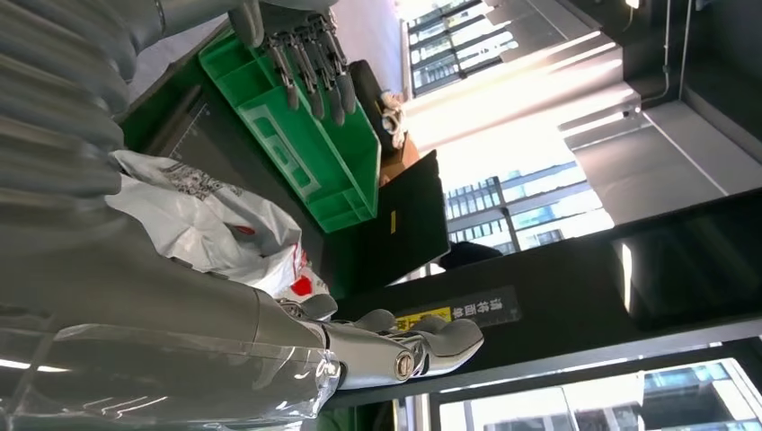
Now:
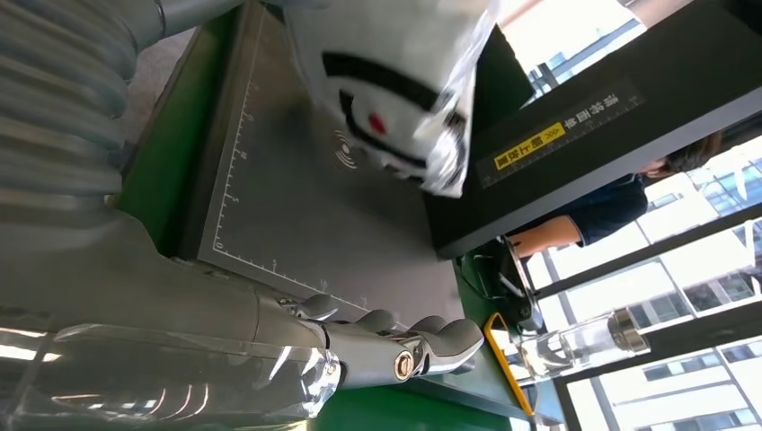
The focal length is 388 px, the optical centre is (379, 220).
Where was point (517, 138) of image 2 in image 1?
[409, 308]
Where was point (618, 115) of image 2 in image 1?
[498, 323]
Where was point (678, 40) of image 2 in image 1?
[560, 268]
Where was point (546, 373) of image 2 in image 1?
out of view
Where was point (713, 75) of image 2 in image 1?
[578, 317]
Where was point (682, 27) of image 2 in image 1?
[565, 256]
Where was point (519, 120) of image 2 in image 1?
[416, 290]
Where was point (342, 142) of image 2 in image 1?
hidden
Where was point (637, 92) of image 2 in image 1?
[518, 305]
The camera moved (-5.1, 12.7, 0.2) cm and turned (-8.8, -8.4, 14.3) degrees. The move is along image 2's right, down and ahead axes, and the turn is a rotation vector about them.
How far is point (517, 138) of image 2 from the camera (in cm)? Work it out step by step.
Match in image 1: (409, 308)
Lens distortion: small
Without the rotation = (409, 308) rotated by (8.8, 8.4, -14.3) degrees = (479, 232)
Shift in y = 232 - 138 = 94 px
Pixels from centre = 232 - 220 = 12 px
Depth = (focal length × move down - pixels from centre × move ahead) / shift = (388 × 12.7 - 12 × 0.2) / 94 = (4927.6 - 2.4) / 94 = 4925.2 / 94 = 52.4 cm
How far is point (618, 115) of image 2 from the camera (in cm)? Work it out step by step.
Match in image 1: (498, 323)
Lens distortion: small
Without the rotation = (498, 323) rotated by (8.8, 8.4, -14.3) degrees = (575, 225)
Shift in y = 225 - 115 = 110 px
Pixels from centre = 225 - 220 = 5 px
Depth = (focal length × move down - pixels from centre × move ahead) / shift = (388 × 12.7 - 5 × 0.2) / 110 = (4927.6 - 1) / 110 = 4926.6 / 110 = 44.8 cm
